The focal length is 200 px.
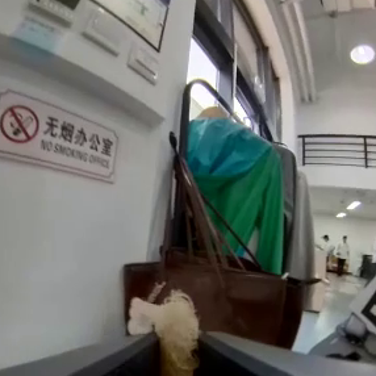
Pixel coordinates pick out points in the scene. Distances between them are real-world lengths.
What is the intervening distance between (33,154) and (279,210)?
0.589 metres

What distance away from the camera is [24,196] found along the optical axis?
260 millimetres

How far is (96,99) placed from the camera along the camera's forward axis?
0.385m

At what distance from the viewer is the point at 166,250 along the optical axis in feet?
1.467

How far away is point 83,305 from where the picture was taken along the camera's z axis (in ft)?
1.038

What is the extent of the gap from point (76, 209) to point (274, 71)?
16.605 feet

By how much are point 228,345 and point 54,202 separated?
34.5cm

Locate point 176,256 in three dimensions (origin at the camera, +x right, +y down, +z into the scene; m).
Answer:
(-0.024, 0.156, 0.430)

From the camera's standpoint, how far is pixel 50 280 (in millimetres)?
274

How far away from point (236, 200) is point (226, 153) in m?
0.141

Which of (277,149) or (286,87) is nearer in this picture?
(277,149)

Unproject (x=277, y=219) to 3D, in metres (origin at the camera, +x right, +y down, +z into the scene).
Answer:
(0.256, 0.083, 0.536)

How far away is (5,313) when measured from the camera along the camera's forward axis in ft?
0.643

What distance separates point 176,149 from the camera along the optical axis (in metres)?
0.512

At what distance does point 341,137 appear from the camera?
3.920m

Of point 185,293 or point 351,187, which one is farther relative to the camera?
point 351,187

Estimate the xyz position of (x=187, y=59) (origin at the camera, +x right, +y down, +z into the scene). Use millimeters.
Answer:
(4, -411, 609)

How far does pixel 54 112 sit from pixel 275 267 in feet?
2.046

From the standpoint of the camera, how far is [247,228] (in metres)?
0.561

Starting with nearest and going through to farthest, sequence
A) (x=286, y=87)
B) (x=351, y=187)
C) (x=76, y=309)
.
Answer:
(x=76, y=309), (x=351, y=187), (x=286, y=87)

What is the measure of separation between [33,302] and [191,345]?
32.7cm

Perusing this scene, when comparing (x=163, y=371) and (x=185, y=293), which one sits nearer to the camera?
(x=163, y=371)

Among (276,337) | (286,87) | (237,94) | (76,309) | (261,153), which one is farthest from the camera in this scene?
(286,87)
